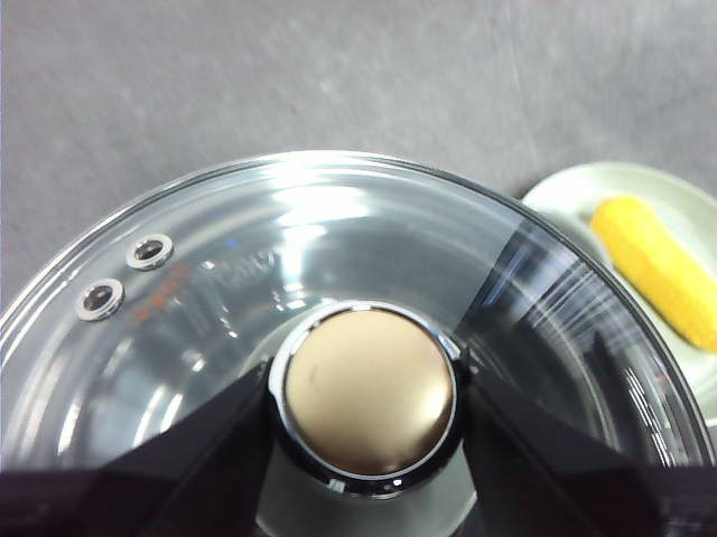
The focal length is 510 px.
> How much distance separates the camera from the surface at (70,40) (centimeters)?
45.3 cm.
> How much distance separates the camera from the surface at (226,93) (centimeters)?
43.5 cm.
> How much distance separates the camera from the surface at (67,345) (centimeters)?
17.0 cm.
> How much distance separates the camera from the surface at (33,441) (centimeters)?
15.7 cm.
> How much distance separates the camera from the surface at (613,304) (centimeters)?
17.8 cm.
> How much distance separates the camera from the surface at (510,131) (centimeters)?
43.7 cm.
